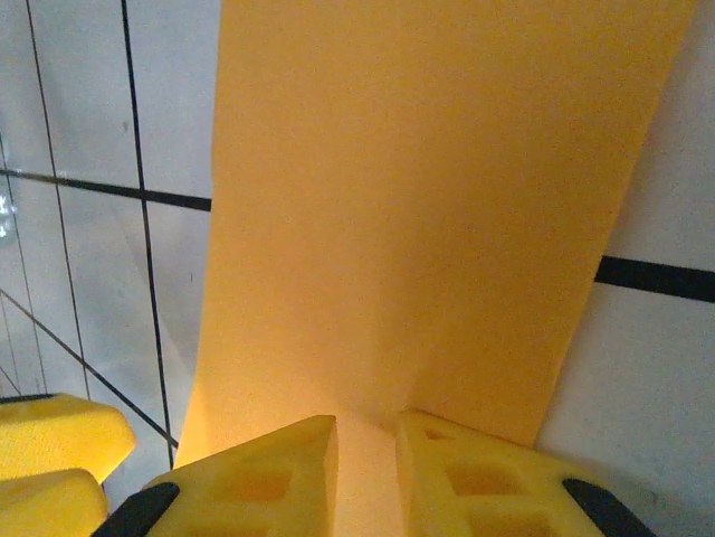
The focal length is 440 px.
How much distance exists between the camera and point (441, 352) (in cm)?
8.3

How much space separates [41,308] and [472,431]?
1.016 feet

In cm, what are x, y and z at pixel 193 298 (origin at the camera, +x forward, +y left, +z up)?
(14.6, 5.4, -0.8)

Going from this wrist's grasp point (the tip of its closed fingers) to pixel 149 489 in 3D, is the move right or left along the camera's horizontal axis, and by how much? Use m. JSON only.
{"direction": "left", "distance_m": 0.032}

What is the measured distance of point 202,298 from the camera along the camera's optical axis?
0.142 m

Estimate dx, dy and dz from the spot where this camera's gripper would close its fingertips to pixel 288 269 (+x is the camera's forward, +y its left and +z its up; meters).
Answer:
(0.015, 0.019, 0.035)

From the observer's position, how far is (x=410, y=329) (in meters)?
0.087

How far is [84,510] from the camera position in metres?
0.110

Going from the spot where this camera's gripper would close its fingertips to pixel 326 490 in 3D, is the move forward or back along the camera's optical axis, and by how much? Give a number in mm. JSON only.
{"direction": "back", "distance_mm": 20}

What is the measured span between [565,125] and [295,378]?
0.084 m

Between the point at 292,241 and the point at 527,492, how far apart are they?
7.1cm

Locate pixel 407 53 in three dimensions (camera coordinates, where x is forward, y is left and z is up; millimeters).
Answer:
(76, -9, 38)

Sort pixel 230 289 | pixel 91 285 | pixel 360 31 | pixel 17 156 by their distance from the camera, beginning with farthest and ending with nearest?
pixel 17 156 > pixel 91 285 > pixel 230 289 > pixel 360 31

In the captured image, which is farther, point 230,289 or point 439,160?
point 230,289

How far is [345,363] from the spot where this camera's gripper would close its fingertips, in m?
0.016

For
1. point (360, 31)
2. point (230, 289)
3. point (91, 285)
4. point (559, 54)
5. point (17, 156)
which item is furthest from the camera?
point (17, 156)

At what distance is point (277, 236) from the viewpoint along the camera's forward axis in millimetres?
109

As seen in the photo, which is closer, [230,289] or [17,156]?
[230,289]

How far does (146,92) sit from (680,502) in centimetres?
16.6

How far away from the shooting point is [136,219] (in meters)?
0.164

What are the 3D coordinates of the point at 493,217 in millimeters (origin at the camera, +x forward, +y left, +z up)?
(71, -22, 9)

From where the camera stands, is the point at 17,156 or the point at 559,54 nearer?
the point at 559,54

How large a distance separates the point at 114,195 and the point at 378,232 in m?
0.135

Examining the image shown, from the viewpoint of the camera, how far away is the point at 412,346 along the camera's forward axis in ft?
0.285

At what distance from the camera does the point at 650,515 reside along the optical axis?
65mm

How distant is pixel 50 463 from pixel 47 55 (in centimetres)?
17.3

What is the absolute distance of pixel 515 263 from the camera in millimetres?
70
